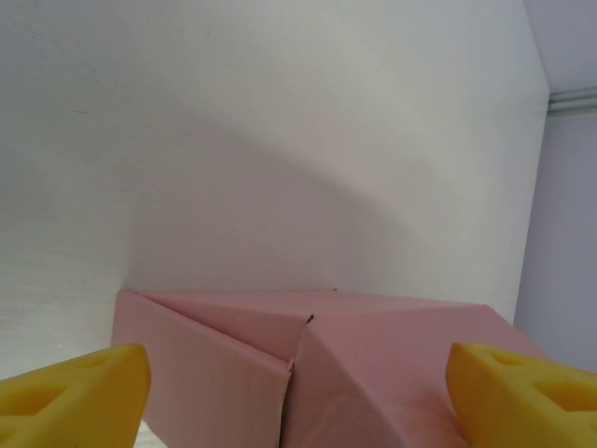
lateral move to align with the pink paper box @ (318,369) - 0.4 centimeters to the right.
